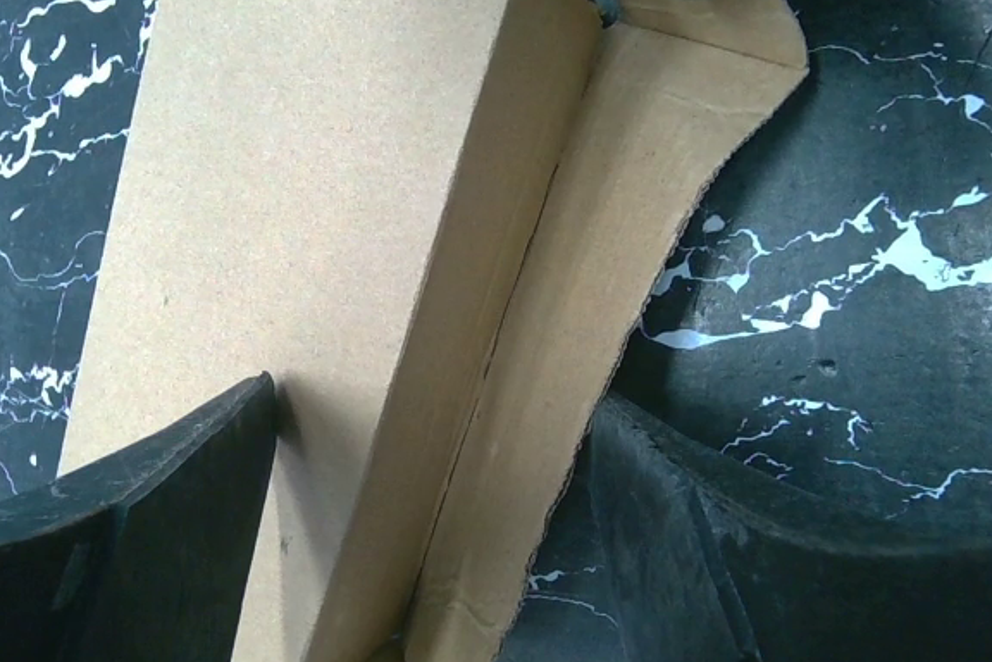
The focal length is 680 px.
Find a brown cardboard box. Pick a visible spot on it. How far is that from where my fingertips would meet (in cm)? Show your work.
Where the fingertips would meet: pixel (426, 402), depth ≈ 14.9 cm
Brown cardboard box: pixel (410, 190), depth ≈ 13.0 cm
Ahead = object depth - fingertip depth = 13.0 - 14.9 = -1.9 cm
Right of the fingertips ≈ -0.3 cm
Down from the fingertips ≈ -4.3 cm
Distance = sqrt(ahead^2 + right^2 + down^2) = sqrt((-1.9)^2 + (-0.3)^2 + (-4.3)^2) = 4.7 cm
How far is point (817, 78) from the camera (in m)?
0.14
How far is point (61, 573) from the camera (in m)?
0.06
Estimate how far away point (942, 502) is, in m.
0.13
